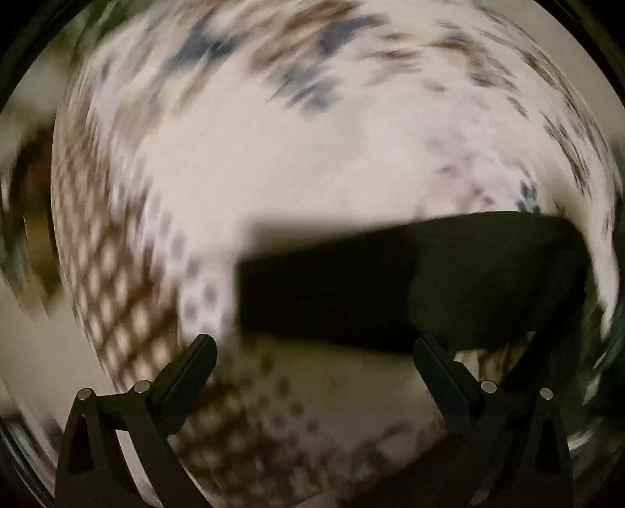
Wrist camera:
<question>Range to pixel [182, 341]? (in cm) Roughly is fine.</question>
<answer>Approx. 15cm.</answer>
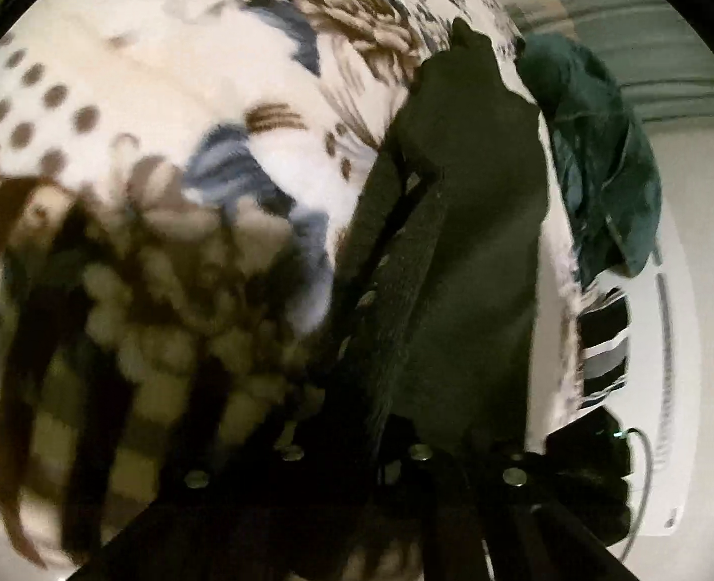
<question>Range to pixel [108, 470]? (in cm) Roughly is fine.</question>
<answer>Approx. 6cm.</answer>
